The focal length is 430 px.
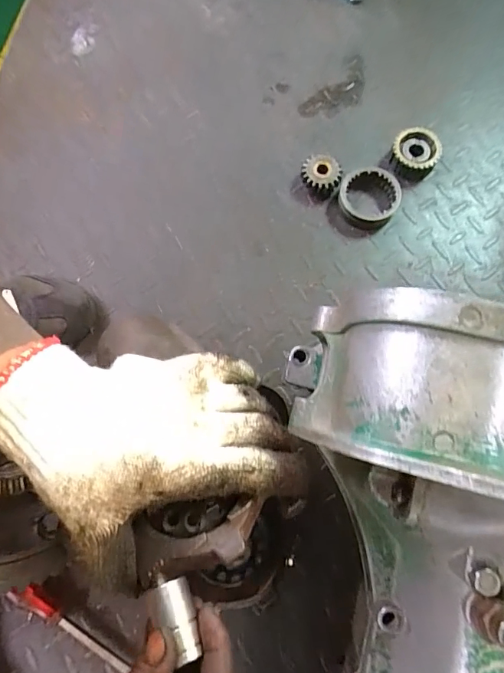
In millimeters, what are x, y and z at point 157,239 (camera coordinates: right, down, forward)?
(-111, -114, 502)

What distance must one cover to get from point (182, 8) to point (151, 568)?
678 mm

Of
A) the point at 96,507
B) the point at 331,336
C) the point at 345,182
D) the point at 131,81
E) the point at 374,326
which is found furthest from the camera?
the point at 131,81

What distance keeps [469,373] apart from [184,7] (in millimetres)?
647

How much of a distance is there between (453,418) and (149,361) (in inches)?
7.05

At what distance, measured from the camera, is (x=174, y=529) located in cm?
25.4

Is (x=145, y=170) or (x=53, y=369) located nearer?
(x=53, y=369)

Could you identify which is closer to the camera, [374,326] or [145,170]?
[374,326]

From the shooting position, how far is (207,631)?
0.223 m

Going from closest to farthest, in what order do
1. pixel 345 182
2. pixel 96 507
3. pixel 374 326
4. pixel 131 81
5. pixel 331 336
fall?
pixel 374 326, pixel 96 507, pixel 331 336, pixel 345 182, pixel 131 81

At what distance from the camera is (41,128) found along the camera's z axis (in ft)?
1.759

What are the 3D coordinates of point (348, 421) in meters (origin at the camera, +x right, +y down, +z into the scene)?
(0.048, 0.042, 0.212)

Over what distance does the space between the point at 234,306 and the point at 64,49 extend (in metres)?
0.420

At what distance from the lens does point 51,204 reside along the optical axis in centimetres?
52.6

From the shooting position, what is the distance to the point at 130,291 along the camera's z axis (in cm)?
49.6

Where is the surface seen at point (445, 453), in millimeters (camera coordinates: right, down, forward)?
(86, 52, 189)

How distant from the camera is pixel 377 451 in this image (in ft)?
0.634

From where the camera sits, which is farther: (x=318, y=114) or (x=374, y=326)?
(x=318, y=114)

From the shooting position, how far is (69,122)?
55.0 centimetres

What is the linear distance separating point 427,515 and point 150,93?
0.578 meters

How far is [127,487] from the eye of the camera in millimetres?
232

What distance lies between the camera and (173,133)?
1.766ft

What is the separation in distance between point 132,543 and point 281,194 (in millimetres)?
409
